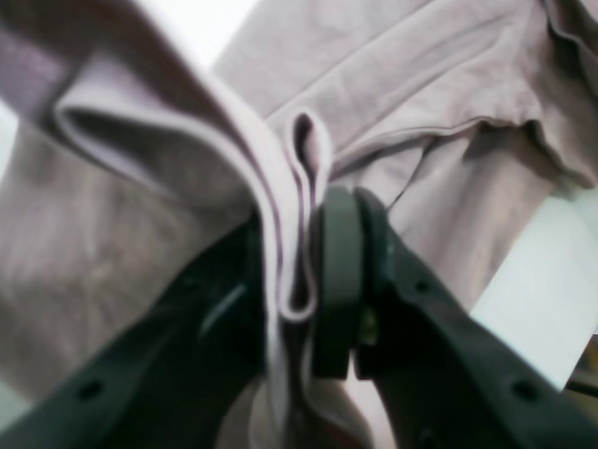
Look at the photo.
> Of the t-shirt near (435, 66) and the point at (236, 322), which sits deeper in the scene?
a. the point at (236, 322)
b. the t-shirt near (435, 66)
b.
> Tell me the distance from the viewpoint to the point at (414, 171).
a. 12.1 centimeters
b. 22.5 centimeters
b.
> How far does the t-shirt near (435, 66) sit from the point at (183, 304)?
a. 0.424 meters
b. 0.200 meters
b.
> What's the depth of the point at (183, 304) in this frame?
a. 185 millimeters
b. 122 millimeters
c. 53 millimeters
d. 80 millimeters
d.
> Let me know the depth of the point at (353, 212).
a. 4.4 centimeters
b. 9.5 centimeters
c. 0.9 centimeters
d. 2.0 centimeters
b.
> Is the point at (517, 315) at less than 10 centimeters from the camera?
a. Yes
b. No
b.
